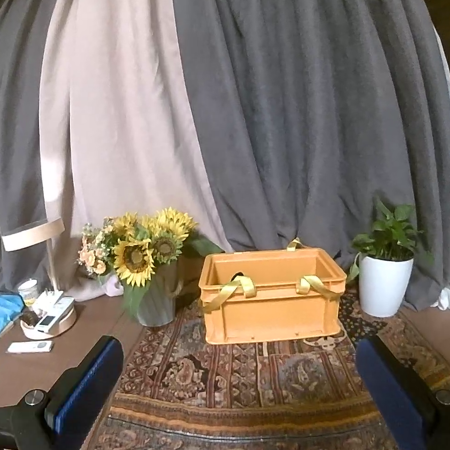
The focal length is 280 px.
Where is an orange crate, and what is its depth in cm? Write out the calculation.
Position in the image: (273, 308)
Edges: (200, 300), (344, 290)
Size in the image = sqrt((344 - 200)**2 + (300 - 290)**2) = 144 px
Physical size ~ 28.8 cm
Depth = focal length * physical size / size in the image = 280 * 28.8 / 144 = 56.0 cm
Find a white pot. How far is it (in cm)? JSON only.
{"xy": [385, 271], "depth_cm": 58.3}
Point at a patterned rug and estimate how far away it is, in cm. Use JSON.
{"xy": [256, 414], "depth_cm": 40.5}
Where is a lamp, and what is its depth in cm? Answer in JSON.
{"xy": [35, 239], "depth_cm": 53.5}
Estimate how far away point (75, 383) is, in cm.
7.1
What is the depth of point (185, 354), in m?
0.563
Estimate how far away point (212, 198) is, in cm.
79.7
